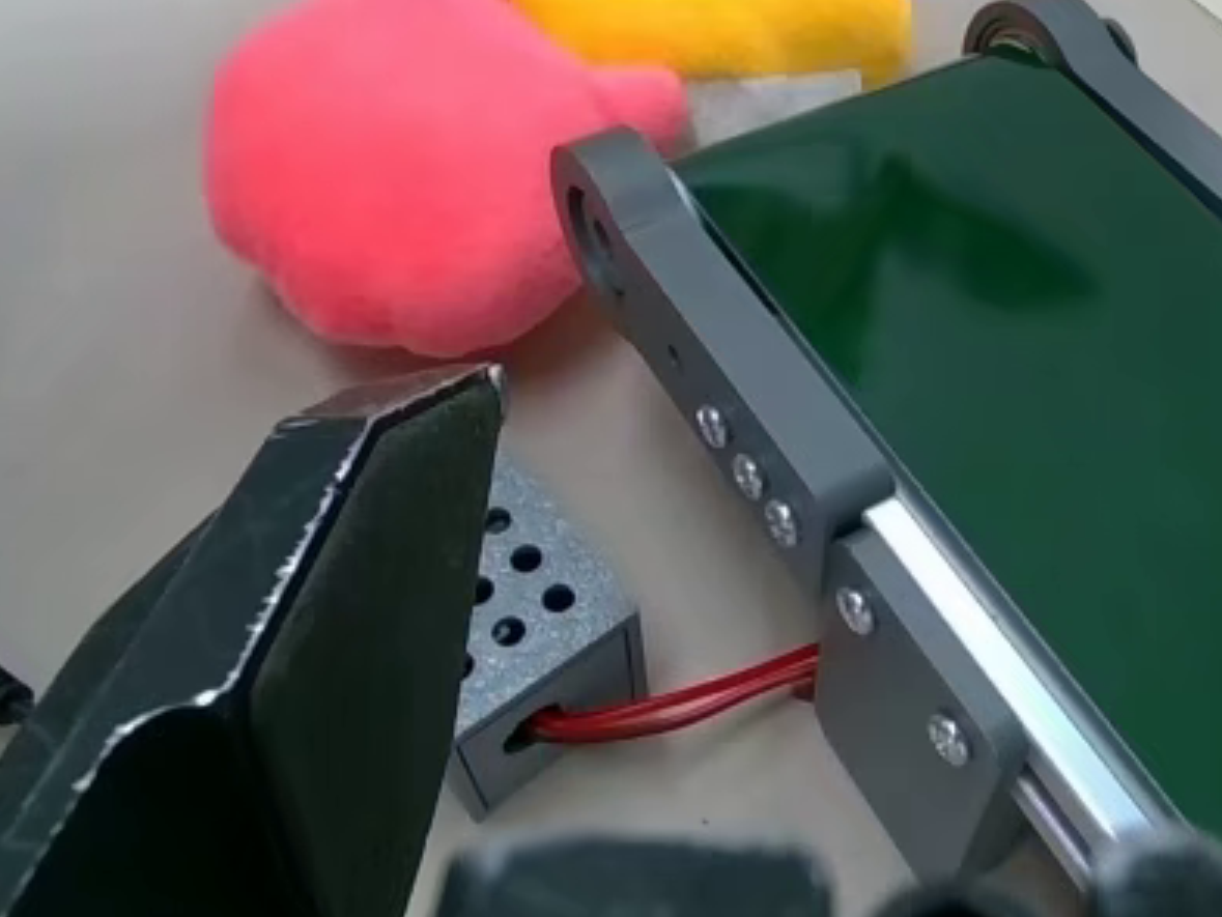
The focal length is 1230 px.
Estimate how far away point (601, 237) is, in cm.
23.1
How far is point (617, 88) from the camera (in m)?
0.273
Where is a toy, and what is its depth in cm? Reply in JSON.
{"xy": [387, 119], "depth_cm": 25.5}
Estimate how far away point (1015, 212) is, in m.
0.233
